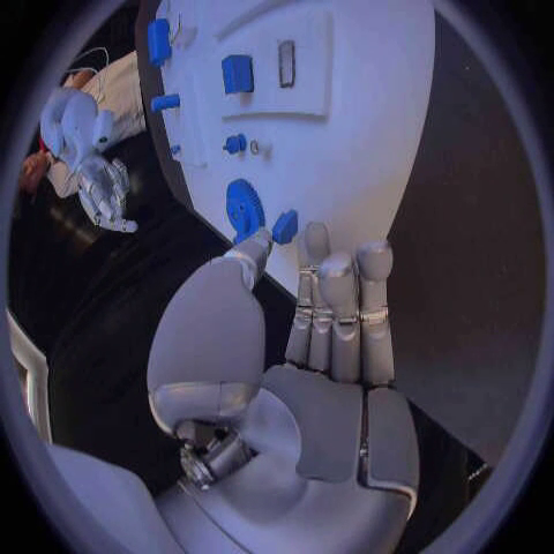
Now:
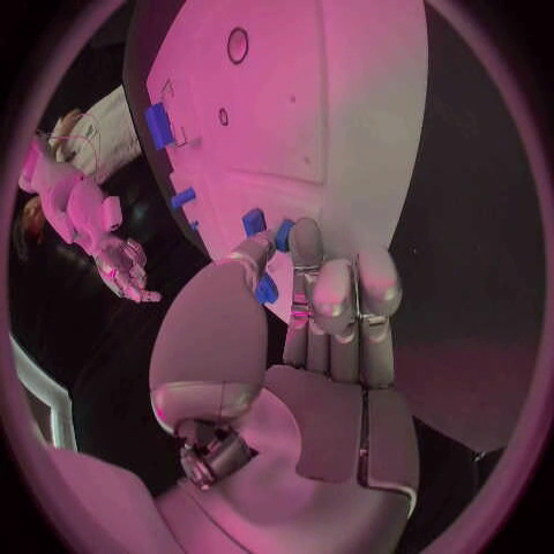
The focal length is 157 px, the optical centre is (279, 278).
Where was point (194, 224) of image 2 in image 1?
[175, 150]
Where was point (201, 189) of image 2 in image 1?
[187, 92]
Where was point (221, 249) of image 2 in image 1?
[201, 182]
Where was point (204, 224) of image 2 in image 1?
[187, 146]
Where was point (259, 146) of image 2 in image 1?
out of view
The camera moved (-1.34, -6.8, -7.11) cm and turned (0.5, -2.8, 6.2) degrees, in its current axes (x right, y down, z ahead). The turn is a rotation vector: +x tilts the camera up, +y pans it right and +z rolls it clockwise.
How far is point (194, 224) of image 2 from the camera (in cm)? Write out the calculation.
Same point in image 1: (175, 150)
Lens distortion: too large to triangulate
Estimated depth ≈ 27.9 cm
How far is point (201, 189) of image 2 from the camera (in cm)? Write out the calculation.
Same point in image 1: (187, 92)
Lens distortion: too large to triangulate
Estimated depth ≈ 19.9 cm
